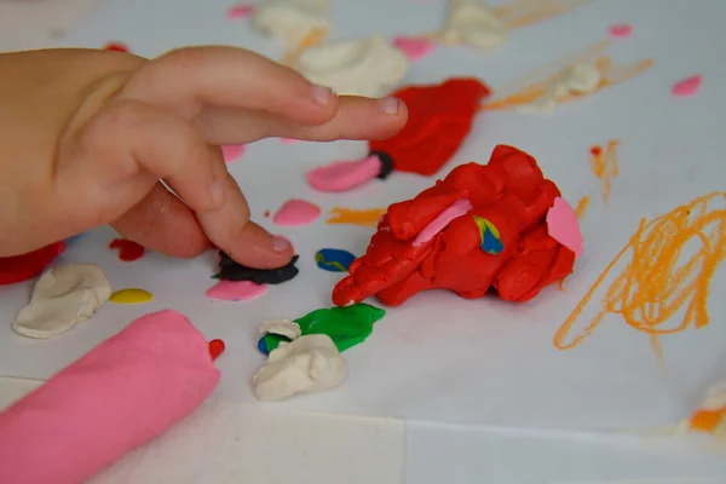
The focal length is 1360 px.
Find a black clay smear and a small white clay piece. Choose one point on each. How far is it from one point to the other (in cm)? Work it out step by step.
Black clay smear: pixel (255, 274), depth ≈ 28.9 cm
Small white clay piece: pixel (355, 65), depth ≈ 34.9 cm
Gap in the image plane ≈ 5.6 cm
Depth gap = 34.9 - 28.9 = 6.0 cm
Total distance = √(gap in the image plane² + depth gap²) = √(5.6² + 6.0²) = 8.2 cm
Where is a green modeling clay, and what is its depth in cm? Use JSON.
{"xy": [333, 326], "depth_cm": 27.2}
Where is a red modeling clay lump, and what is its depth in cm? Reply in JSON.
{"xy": [466, 237], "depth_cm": 26.7}
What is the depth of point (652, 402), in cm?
25.3
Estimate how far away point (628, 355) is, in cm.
26.3
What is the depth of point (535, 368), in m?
0.26
